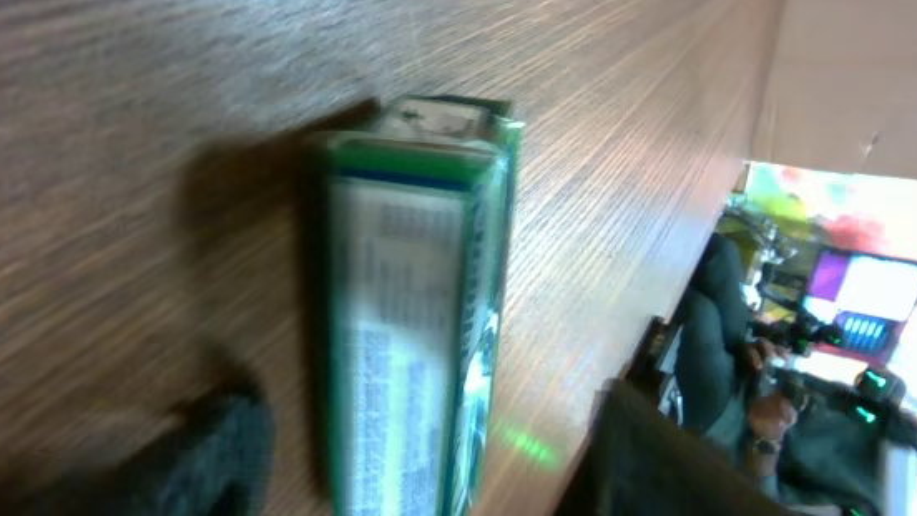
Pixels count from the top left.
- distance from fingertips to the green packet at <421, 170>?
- Approximately 4.5 cm
